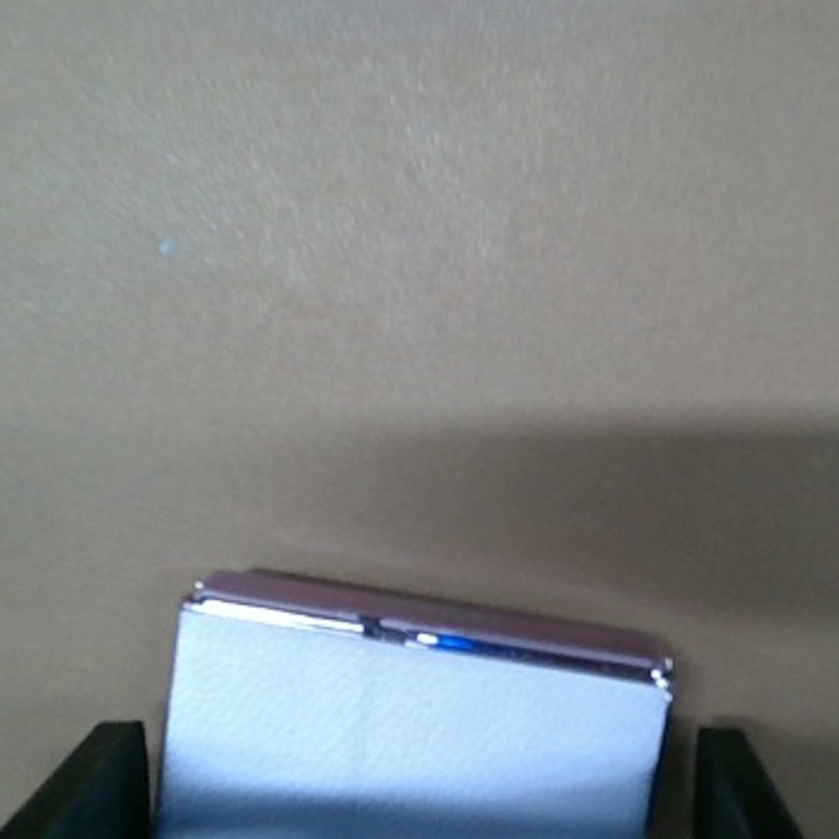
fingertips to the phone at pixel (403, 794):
28mm.
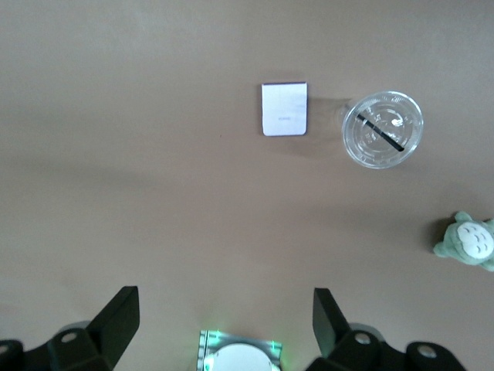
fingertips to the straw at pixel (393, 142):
279mm.
